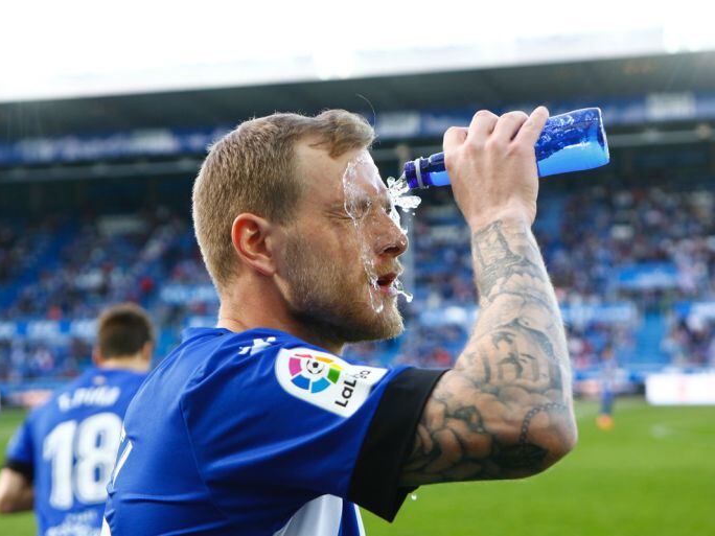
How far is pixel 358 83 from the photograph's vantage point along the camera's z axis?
31.2 meters

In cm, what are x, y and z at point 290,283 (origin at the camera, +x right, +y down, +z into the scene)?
(-14, 3, 191)

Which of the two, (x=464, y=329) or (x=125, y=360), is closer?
(x=125, y=360)

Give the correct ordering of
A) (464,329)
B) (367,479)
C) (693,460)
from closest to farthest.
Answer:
(367,479) → (693,460) → (464,329)

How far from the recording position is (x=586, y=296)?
105 feet

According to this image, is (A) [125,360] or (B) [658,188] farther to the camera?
(B) [658,188]

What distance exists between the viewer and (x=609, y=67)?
30.4 m

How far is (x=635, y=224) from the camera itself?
3498 cm

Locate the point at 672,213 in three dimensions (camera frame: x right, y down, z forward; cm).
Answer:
(1228, -212, 3496)

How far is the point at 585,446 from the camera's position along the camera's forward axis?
17.2 metres

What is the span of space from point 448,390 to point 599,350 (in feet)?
98.5

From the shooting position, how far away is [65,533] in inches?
172

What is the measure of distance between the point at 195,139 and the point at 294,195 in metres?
33.9

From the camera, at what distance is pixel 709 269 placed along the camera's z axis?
32335 mm

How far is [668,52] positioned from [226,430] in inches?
1187

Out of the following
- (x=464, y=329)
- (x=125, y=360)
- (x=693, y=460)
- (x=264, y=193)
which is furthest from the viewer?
(x=464, y=329)

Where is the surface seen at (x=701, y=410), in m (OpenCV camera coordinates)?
(9.48, 3.91, 24.69)

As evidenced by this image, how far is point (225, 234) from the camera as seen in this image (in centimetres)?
195

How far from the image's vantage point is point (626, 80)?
31.8m

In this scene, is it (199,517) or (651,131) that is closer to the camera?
(199,517)

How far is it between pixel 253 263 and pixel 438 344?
3009 cm

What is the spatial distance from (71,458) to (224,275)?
9.09ft

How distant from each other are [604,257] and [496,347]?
110 feet
